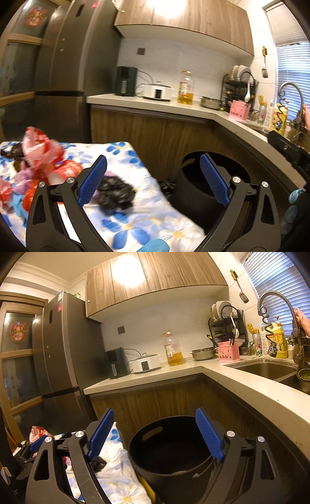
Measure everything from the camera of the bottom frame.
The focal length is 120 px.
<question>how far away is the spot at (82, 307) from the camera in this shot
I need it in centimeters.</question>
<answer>96.3 cm from the camera.</answer>
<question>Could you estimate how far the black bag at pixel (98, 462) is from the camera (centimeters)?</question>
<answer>Approximately 28.0 cm.</answer>
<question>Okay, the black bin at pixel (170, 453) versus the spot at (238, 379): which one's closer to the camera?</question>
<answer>The spot at (238, 379) is closer to the camera.</answer>
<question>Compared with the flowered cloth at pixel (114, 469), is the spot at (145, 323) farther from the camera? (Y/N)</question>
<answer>Y</answer>
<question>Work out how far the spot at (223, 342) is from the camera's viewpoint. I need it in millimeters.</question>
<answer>I'd say 677 mm.</answer>
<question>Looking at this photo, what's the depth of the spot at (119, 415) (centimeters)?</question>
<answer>Approximately 94.2 cm.</answer>
